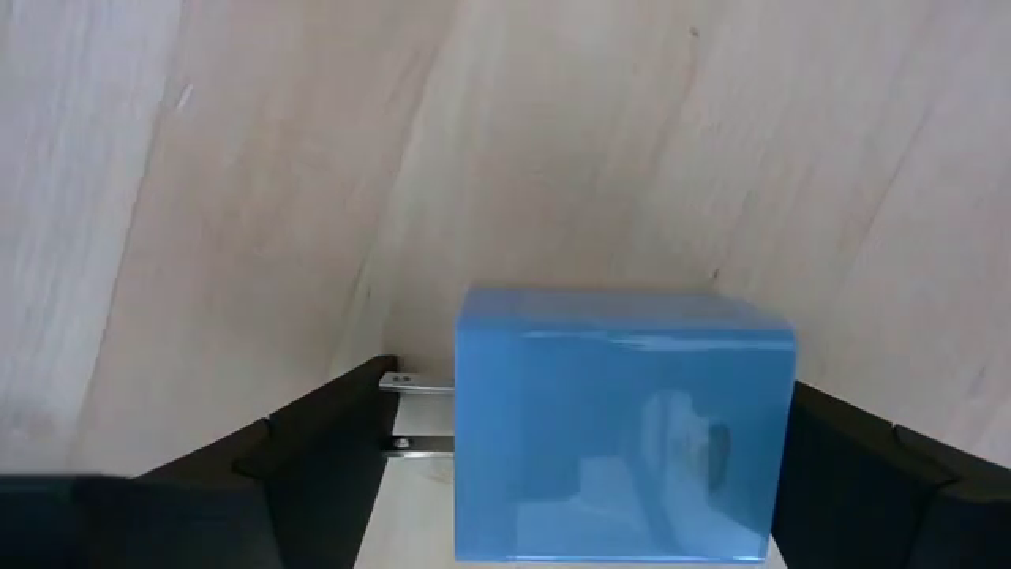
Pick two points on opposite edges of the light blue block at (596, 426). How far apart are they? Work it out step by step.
Physical size ~ 4.9 cm
Edge pixels: (453, 423), (785, 430)
Apparent size = sqrt((785 - 453)**2 + (430 - 423)**2) = 332 px
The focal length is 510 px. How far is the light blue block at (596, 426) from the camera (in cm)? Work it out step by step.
Distance = focal length * physical size / apparent size = 510 * 4.9 / 332 = 7.5 cm
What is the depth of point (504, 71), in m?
0.082
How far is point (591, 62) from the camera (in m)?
0.082
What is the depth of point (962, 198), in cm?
8.7
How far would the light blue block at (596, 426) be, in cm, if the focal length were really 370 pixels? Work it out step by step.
Distance = focal length * physical size / apparent size = 370 * 4.9 / 332 = 5.5 cm
